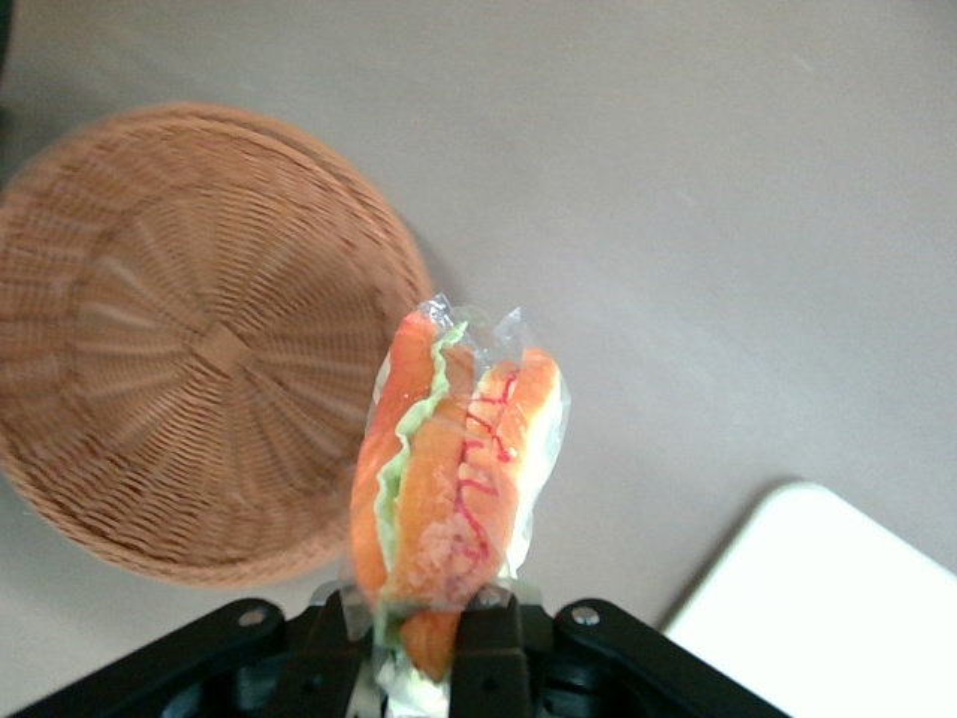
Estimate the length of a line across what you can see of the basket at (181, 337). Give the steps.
Actual size ≈ 28.8 cm
Edges: (105, 558), (261, 118)
Size in the image = sqrt((261 - 105)^2 + (558 - 118)^2) = 467 px
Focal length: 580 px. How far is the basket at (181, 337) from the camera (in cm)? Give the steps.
Distance from the camera = focal length * actual size / size in the image = 580 * 28.8 / 467 = 35.8 cm
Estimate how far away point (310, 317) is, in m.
0.381
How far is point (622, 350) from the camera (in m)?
0.398
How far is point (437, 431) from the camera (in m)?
0.139
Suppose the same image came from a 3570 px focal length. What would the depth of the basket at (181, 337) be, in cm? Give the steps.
Distance from the camera = focal length * actual size / size in the image = 3570 * 28.8 / 467 = 220.2 cm
